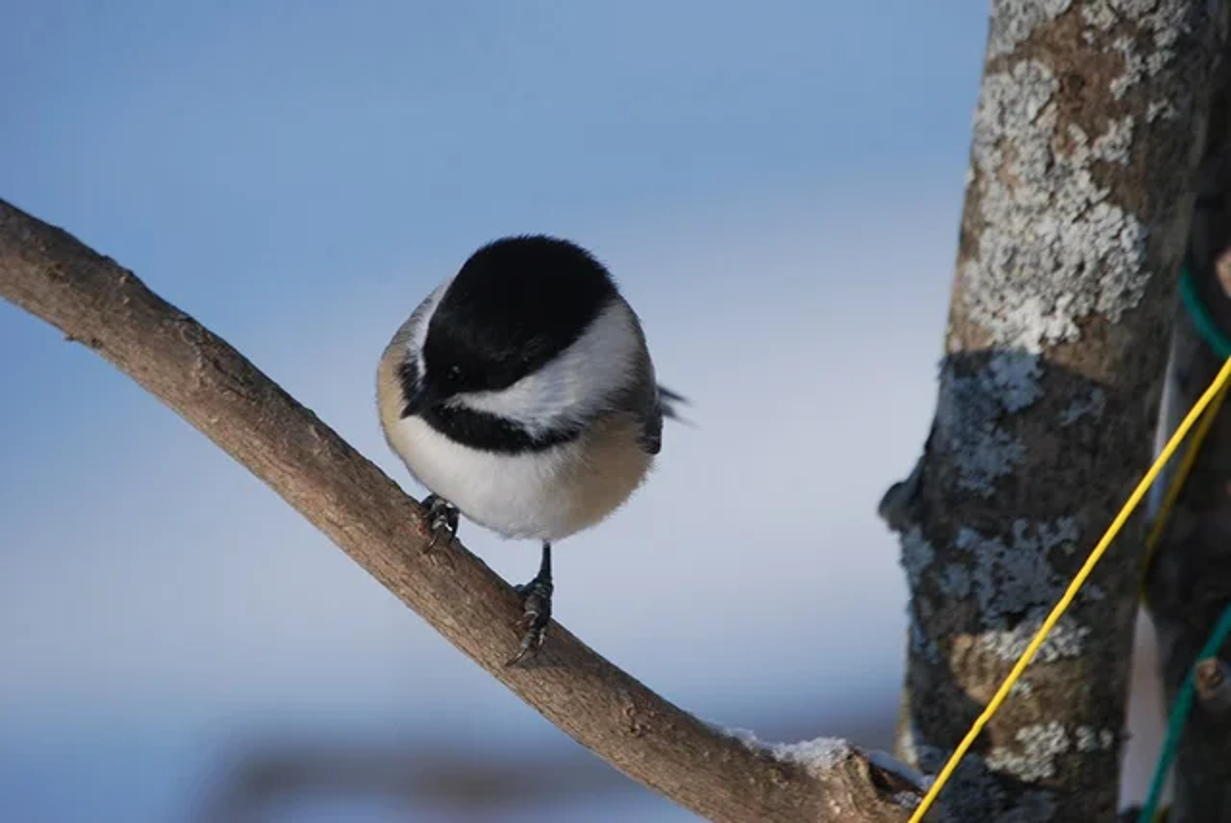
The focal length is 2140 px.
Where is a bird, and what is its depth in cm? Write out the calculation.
Position in the image: (524, 400)
Edge pixels: (520, 235), (527, 654)
Size in pixels = √((527 - 520)² + (654 - 235)²) = 419 px
Actual size ≈ 9.3 cm
Depth = focal length × actual size / size in pixels = 2140 × 9.3 / 419 = 47.5 cm
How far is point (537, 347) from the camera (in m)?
0.463
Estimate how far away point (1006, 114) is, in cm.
47.5
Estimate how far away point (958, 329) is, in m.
0.492
